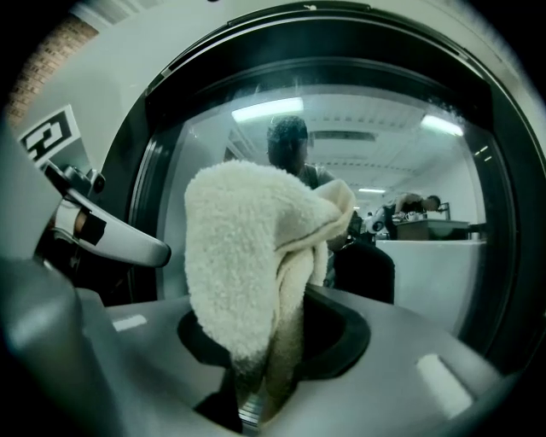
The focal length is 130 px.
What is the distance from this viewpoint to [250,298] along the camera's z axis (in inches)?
2.32

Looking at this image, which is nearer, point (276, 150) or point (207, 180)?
point (207, 180)

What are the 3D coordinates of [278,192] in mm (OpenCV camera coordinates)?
(2, -12, 67)

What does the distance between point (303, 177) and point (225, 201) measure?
0.500 m

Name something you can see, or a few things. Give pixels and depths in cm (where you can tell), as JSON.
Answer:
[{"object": "glass", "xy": [426, 187]}, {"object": "cloth", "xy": [256, 255], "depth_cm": 6.2}]

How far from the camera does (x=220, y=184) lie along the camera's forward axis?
2.46 inches

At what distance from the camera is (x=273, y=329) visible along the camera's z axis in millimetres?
70

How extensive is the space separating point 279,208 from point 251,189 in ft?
0.058

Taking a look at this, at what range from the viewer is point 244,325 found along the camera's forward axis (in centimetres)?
5.5

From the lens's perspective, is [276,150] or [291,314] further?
[276,150]

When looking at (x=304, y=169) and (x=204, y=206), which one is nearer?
(x=204, y=206)

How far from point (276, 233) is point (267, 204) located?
1.8cm

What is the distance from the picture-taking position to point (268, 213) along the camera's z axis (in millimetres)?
65

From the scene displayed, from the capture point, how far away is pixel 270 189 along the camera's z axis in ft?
0.219

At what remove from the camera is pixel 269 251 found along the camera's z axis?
0.215 ft

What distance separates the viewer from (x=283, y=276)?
7.9cm

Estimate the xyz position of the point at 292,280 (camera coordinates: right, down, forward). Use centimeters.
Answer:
(1.1, 4.2, 7.9)

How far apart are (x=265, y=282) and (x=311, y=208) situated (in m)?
0.048
